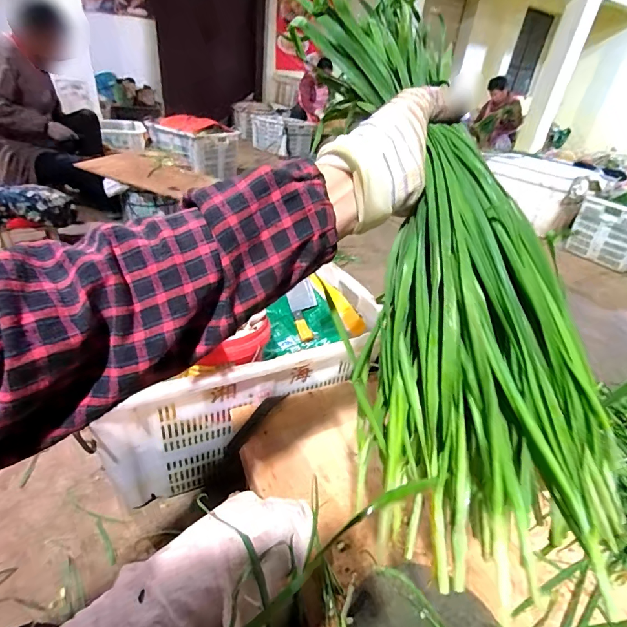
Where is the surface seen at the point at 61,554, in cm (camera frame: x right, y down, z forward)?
(-46.6, 44.6, 67.7)

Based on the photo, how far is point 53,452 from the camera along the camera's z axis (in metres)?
0.831

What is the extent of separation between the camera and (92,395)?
22.2 centimetres

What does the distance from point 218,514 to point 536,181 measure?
2.477 m

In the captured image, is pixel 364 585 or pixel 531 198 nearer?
pixel 364 585

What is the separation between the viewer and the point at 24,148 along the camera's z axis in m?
1.788

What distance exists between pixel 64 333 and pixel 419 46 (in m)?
0.341

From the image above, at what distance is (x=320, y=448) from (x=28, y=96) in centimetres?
205.0

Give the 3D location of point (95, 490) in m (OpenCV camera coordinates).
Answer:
(-0.458, 0.374, 0.779)

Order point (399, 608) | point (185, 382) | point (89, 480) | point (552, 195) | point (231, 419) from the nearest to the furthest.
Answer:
point (399, 608)
point (185, 382)
point (231, 419)
point (89, 480)
point (552, 195)

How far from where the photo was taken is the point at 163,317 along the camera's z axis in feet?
0.750

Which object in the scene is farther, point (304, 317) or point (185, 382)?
point (304, 317)

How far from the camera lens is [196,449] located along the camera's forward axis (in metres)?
0.723

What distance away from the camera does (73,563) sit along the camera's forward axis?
0.666 meters

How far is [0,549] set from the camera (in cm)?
67.5

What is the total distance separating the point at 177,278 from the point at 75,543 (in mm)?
749

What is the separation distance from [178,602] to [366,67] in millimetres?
552

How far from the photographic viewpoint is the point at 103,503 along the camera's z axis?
0.760m

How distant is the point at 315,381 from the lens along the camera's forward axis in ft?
2.567

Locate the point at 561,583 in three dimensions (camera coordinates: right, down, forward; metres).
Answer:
(0.333, 0.364, 0.500)

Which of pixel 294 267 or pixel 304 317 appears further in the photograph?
pixel 304 317

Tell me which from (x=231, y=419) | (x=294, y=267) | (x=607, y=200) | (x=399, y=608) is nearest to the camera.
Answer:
(x=294, y=267)

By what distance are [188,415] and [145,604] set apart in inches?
12.81
